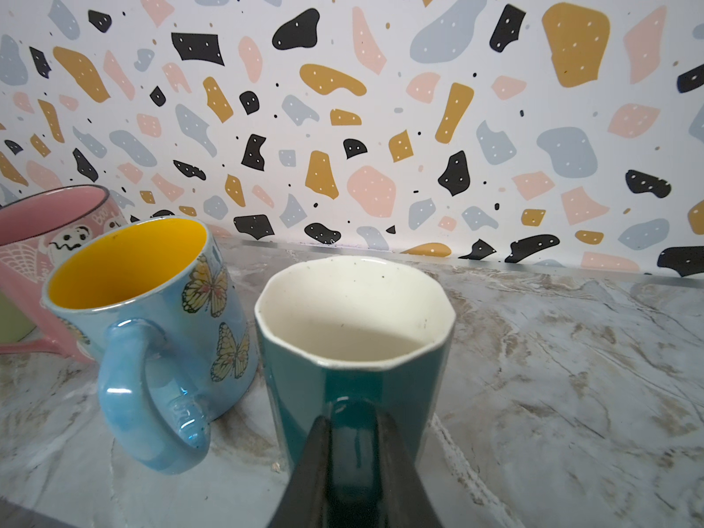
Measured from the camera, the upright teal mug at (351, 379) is 9.3 centimeters away.
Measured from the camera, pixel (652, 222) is 29.1 centimeters away.
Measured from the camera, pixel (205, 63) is 30.6 centimeters away.
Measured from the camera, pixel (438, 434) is 19.5 centimeters away.
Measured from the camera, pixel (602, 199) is 29.0 centimeters away.
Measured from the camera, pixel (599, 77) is 24.1 centimeters away.
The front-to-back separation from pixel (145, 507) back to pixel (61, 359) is 8.9 centimeters.
